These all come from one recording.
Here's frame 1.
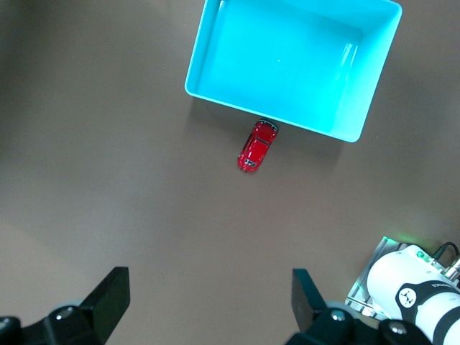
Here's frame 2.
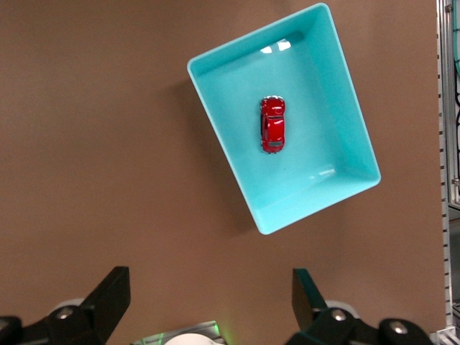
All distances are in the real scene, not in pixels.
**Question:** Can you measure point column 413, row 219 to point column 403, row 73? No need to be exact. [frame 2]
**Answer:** 0.30 metres

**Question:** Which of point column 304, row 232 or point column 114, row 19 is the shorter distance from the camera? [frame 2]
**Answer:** point column 114, row 19

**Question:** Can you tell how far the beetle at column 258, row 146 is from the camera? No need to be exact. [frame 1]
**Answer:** 0.51 metres

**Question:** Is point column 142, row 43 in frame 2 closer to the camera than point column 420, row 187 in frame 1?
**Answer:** yes

